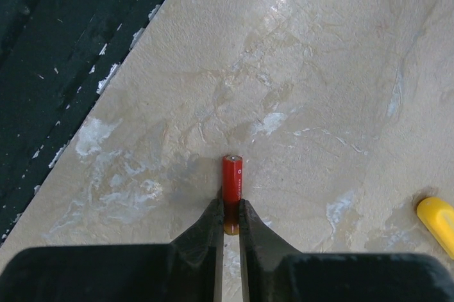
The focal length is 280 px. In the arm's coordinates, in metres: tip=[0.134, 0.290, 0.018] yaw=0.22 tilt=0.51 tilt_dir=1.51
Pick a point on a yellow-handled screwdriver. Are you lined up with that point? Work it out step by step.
Yellow-handled screwdriver: at (439, 217)
Spot straight below the gripper: (230, 200)
Error right in the picture ≈ 0.119 m
Error up in the picture ≈ -0.011 m
Picture right, in the arm's axes = (cos(yaw), sin(yaw)) = (cos(0.22), sin(0.22)) = (0.976, 0.218)
Picture up, in the arm's axes = (-sin(yaw), cos(yaw)) = (-0.218, 0.976)
Move = error right × picture right + error up × picture up = 0.119 × (0.976, 0.218) + (-0.011) × (-0.218, 0.976) = (0.119, 0.015) m
New position = tip + move = (0.134, 0.290) + (0.119, 0.015) = (0.253, 0.305) m
Length of the move = √(0.119² + 0.015²) = 0.120 m
Lined up (within 0.02 m)? 0.120 ≥ 0.02, so no
